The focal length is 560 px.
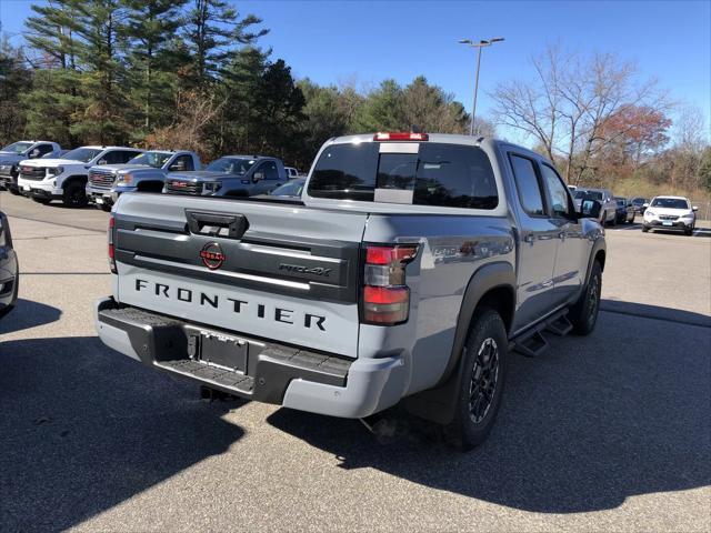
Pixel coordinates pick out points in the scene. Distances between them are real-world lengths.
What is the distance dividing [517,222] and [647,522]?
1.95 m

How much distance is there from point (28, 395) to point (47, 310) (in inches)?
94.3

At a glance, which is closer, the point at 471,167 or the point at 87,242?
the point at 471,167

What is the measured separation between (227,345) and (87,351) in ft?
8.25

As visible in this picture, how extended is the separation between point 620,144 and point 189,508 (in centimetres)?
4946

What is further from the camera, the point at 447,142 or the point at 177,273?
the point at 447,142

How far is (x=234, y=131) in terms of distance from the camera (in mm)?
43844

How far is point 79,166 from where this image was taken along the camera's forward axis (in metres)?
17.3

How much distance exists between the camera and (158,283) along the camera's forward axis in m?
3.25

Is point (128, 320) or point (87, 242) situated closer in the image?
point (128, 320)

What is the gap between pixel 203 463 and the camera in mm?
3135

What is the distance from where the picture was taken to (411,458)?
3.36 m

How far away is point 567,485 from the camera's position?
3117mm

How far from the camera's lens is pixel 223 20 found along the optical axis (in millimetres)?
41219

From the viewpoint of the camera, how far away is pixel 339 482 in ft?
9.98

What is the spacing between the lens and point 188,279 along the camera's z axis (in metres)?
3.08

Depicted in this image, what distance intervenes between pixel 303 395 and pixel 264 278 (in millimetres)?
607

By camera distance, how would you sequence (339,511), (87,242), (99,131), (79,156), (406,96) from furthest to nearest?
(406,96), (99,131), (79,156), (87,242), (339,511)

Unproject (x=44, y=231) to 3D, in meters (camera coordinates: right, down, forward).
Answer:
(-6.75, -0.76, 12.08)

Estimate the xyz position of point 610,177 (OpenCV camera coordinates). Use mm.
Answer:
(25597, -8979, 55812)

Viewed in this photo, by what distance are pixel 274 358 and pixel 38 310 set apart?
177 inches

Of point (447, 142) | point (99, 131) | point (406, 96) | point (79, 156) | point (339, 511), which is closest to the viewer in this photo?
point (339, 511)

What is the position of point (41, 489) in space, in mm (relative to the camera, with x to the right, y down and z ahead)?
(-1578, 1120, 2795)
